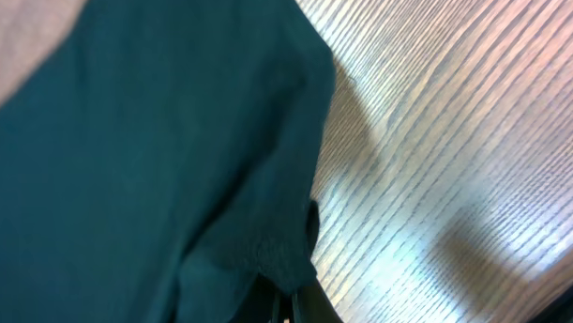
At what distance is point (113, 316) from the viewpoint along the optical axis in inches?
12.55

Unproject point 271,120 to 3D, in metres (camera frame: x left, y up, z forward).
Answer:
(0.014, 0.037, 0.278)

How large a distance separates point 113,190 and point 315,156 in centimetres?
21.0

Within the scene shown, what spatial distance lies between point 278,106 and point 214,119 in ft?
0.20

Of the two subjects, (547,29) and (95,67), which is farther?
(95,67)

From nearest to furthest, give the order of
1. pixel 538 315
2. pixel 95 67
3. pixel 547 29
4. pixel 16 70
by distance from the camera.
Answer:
pixel 547 29, pixel 538 315, pixel 95 67, pixel 16 70

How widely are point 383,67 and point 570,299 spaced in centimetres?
24.4

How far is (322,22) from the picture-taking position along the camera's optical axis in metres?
0.26

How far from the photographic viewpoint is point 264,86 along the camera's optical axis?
278 millimetres

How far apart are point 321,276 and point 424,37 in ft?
0.76

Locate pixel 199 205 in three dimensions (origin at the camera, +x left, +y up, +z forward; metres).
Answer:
(0.084, -0.042, 0.294)

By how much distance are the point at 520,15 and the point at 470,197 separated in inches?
5.80

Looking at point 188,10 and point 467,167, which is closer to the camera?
point 467,167

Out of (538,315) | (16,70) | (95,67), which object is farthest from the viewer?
(16,70)

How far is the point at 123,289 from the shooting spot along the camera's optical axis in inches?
12.41

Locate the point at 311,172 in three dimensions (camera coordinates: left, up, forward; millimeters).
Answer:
(-23, -10, 280)

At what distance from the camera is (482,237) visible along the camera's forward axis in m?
0.26

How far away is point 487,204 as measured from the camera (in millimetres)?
255

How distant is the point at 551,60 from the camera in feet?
0.76

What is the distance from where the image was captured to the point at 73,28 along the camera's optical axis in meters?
0.31

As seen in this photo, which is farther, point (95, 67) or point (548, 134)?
point (95, 67)

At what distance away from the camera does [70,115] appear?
1.022 feet

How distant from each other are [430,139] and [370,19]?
0.372ft
